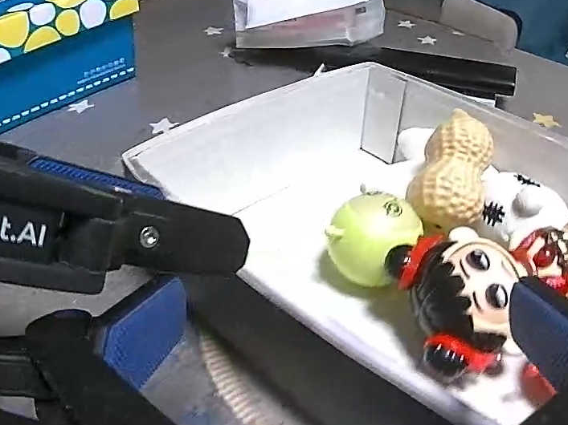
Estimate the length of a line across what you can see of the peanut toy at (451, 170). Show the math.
Physical size ≈ 3.2 cm
Edge pixels: (425, 159), (482, 183)
Size in pixels = √((482 - 425)² + (183 - 159)²) = 62 px
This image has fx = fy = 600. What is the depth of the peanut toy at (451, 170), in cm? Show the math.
Distance = focal length × physical size / size in pixels = 600 × 3.2 / 62 = 31.0 cm
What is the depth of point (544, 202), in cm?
29.0
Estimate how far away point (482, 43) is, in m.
0.622
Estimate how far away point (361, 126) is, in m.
0.402
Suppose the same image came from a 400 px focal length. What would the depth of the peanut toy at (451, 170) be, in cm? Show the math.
Distance = focal length × physical size / size in pixels = 400 × 3.2 / 62 = 20.6 cm
